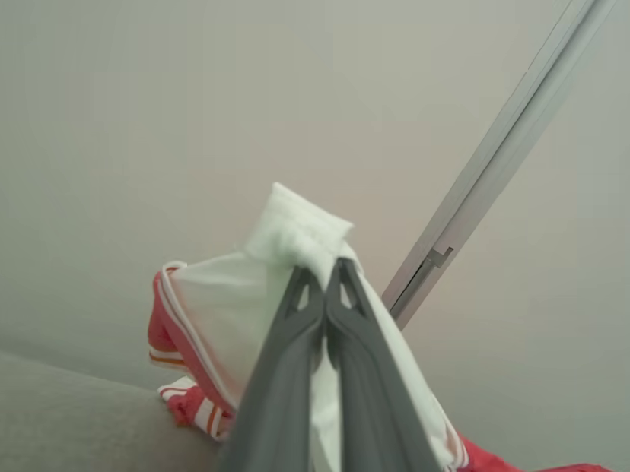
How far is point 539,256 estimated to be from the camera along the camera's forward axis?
0.573 meters

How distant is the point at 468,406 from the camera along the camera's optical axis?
2.197ft

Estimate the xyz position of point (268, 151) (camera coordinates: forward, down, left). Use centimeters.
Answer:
(47.6, -10.7, 5.9)

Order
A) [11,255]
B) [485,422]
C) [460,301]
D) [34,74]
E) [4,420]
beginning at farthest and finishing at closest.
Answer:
[485,422]
[460,301]
[11,255]
[34,74]
[4,420]

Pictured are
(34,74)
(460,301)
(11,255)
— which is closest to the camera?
(34,74)

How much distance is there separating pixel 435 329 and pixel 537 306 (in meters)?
0.180

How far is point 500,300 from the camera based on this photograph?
59.5cm

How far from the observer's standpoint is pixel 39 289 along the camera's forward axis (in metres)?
0.502

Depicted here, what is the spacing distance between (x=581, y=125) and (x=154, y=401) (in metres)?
0.618

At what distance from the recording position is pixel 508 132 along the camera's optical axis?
0.504 meters

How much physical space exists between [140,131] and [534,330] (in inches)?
26.72

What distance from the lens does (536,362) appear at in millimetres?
650

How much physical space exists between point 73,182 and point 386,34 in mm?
421

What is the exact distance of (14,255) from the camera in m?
0.484

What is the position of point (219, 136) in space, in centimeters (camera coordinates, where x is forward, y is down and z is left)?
(46.3, -12.3, 11.7)

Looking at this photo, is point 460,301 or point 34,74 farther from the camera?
point 460,301

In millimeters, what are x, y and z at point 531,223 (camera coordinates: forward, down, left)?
(552, -20, -330)

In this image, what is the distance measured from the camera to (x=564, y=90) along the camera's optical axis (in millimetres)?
488

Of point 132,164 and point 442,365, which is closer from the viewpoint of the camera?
point 132,164

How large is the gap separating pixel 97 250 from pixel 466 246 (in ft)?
1.698

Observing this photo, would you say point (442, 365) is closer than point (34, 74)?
No

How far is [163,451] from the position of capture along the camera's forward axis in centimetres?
24.1

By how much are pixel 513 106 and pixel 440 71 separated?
0.377 feet
